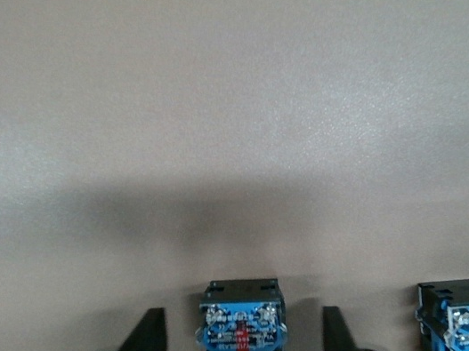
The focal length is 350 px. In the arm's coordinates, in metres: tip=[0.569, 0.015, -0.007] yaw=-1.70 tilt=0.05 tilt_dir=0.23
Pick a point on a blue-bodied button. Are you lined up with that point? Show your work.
Blue-bodied button: at (242, 331)
Spot straight below the gripper: (243, 319)
Error right in the picture ~ 0.002 m
Error up in the picture ~ 0.009 m (as if seen from straight overhead; perspective puts the point's pixel below the landing spot)
Picture right, in the arm's axes = (cos(yaw), sin(yaw)) = (cos(-1.70), sin(-1.70)) = (-0.129, -0.992)
Picture up, in the arm's axes = (-sin(yaw), cos(yaw)) = (0.992, -0.129)
Move = error right * picture right + error up * picture up = 0.002 * (-0.129, -0.992) + 0.009 * (0.992, -0.129) = (0.009, -0.003) m
Target = tip + move = (0.569, 0.015) + (0.009, -0.003) = (0.578, 0.012) m
Distance to move = sqrt(0.009**2 + (-0.003)**2) = 0.009 m
Lined up (within 0.02 m)? 0.009 < 0.02, so yes
